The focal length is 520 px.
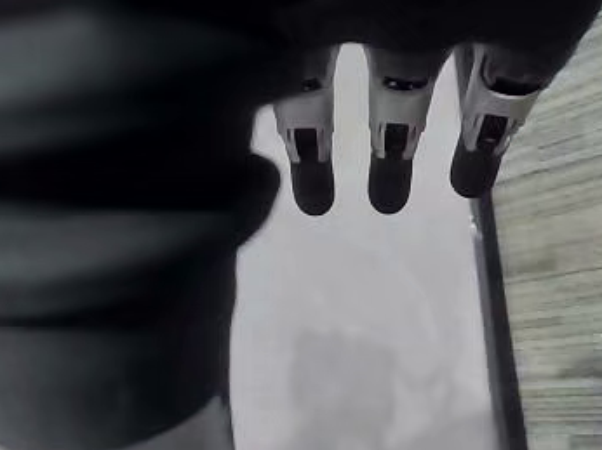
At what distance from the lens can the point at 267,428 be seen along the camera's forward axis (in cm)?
35.4

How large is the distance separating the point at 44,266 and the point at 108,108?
0.016 m

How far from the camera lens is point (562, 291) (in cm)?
60.1

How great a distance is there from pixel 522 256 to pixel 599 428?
8.94 inches

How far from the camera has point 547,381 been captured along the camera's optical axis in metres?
0.594

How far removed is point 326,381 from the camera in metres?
0.406

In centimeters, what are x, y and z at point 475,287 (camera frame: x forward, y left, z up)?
(62.0, -21.3, -7.5)

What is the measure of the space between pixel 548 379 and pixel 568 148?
0.925ft

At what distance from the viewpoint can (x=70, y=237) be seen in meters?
0.052

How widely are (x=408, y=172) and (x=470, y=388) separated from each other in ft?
1.563

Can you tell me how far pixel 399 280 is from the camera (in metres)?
0.507

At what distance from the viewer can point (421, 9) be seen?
0.224 ft

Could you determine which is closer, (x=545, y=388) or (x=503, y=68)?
(x=503, y=68)

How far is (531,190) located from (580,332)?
0.620 ft

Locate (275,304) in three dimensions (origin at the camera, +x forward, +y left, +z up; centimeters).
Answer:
(38.8, 1.9, -6.0)

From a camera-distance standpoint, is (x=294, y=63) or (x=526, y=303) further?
(x=526, y=303)

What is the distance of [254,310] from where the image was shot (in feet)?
1.223

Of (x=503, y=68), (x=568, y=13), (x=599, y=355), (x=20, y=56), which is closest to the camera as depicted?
(x=20, y=56)

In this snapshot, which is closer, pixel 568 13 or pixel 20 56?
pixel 20 56

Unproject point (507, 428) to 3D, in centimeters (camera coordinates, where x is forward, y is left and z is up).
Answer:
(59.9, -25.6, -25.1)

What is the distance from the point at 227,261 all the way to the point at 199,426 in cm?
2.2

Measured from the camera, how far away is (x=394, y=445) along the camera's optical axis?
44.7 cm

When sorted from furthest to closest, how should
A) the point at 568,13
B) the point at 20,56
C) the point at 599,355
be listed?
the point at 599,355, the point at 568,13, the point at 20,56
